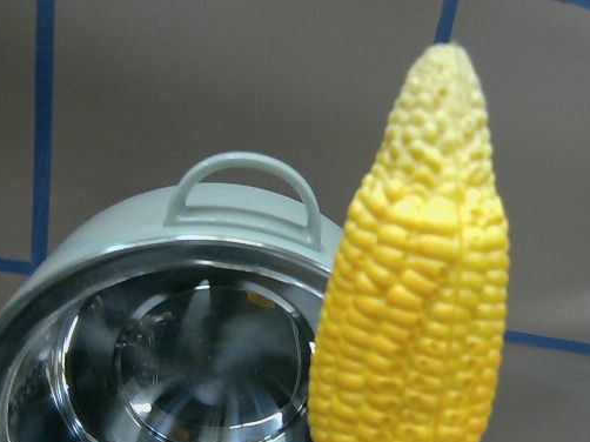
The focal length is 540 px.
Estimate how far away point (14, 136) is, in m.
0.337
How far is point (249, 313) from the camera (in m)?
0.356
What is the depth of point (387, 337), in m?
0.115
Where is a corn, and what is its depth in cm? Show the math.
Position in the image: (406, 360)
Endpoints: (327, 290), (503, 323)
Size in the image = √((503 − 327)² + (323 − 290)²) = 179 px
True size ≈ 4.0 cm
Depth = focal length × true size / size in the image = 540 × 4.0 / 179 = 12.1 cm
